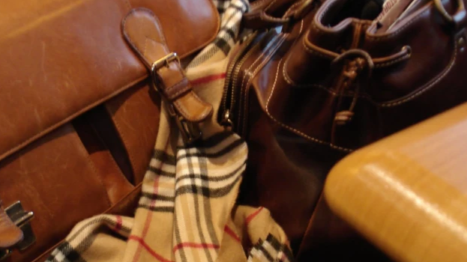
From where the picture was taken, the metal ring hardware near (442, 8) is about 680 millimetres away.
